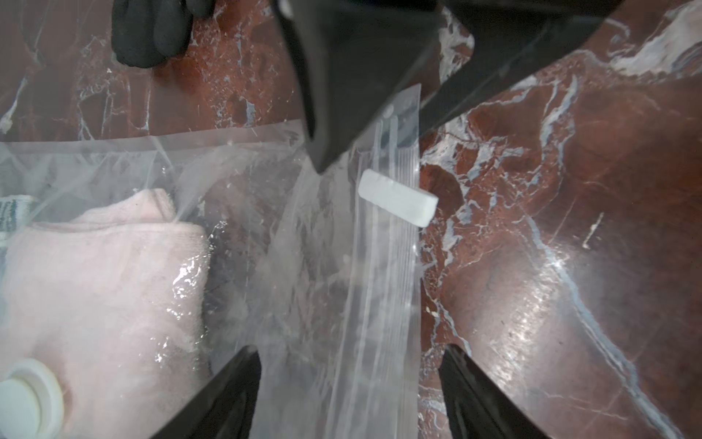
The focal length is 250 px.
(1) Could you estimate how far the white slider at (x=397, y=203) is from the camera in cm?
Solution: As far as I can tell, the white slider at (x=397, y=203) is 14 cm from the camera.
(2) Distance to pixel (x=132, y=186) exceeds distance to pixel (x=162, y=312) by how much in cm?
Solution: The additional distance from the camera to pixel (x=132, y=186), beyond pixel (x=162, y=312), is 5 cm.
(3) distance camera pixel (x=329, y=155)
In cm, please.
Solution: The z-distance from the camera to pixel (x=329, y=155) is 9 cm.
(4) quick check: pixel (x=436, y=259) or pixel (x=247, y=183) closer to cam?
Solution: Between pixel (x=436, y=259) and pixel (x=247, y=183), the one that comes first in depth is pixel (x=436, y=259).
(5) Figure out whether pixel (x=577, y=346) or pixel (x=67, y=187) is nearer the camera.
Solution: Of pixel (x=67, y=187) and pixel (x=577, y=346), nearest the camera position is pixel (x=577, y=346).
